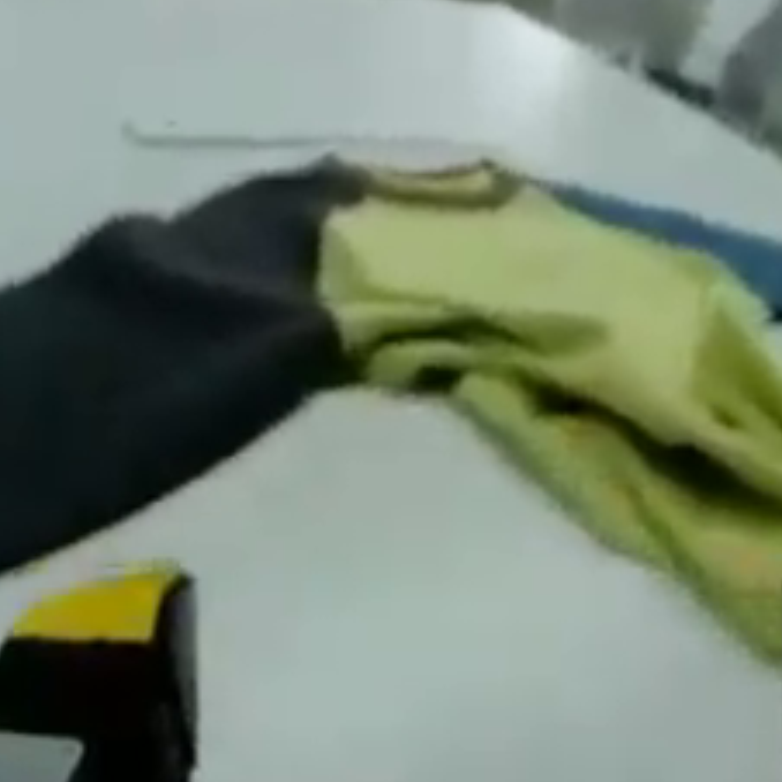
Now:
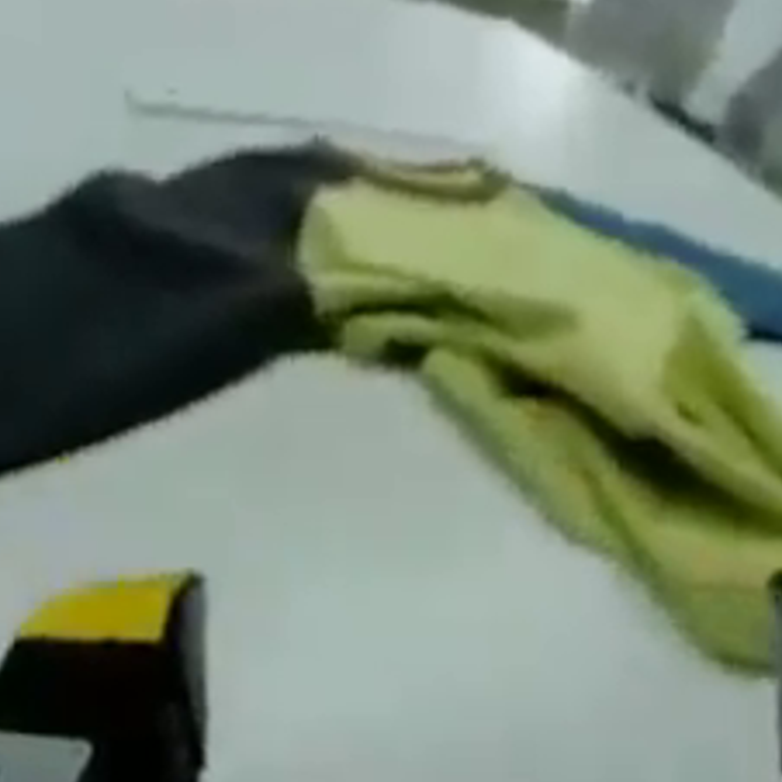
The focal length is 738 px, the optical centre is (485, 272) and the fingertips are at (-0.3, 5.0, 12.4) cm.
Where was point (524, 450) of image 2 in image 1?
[564, 469]
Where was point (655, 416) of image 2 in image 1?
[691, 423]
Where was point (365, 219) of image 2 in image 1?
[383, 242]
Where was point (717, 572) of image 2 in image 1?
[760, 576]
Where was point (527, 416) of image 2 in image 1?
[565, 434]
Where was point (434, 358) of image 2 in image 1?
[467, 382]
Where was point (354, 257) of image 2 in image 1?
[377, 285]
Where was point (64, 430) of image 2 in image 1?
[104, 500]
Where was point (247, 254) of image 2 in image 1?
[268, 291]
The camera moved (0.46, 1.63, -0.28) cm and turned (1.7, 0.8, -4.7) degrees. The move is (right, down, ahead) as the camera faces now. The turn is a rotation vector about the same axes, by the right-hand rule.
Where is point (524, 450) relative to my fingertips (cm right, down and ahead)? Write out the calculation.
Same point in image 1: (564, 469)
Lens distortion: small
Without the rotation = (564, 469) rotated by (-1.7, -0.8, 4.7) degrees = (537, 498)
Shift in y = 498 − 450 = 48 px
Pixels from centre = 498 − 272 = 226 px
Depth = (focal length × move down − pixels from centre × move ahead) ÷ shift = (738 × 1.63 − 226 × (-0.28)) ÷ 48 = (1202.94 − (-63.28)) ÷ 48 = 1266.22 ÷ 48 = 26.4 cm
Right of the camera ≈ 1.4 cm
Down from the camera ≈ 6.5 cm
Offset = (right, down, depth) − fingertips = (1.4, 6.5, 26.4) − (-0.3, 5.0, 12.4) = (1.7, 1.5, 14.0) cm
Between the fingers? no
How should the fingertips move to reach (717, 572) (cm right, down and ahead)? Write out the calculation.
Same point in image 1: (760, 576)
Lens distortion: too large to triangulate
Depth ≈ 22.5 cm
Right of the camera ≈ 7.8 cm
Down from the camera ≈ 10.1 cm
Offset = (right, down, depth) − fingertips = (7.8, 10.1, 22.5) − (-0.3, 5.0, 12.4) = (8.1, 5.1, 10.1) cm
Between the fingers? no
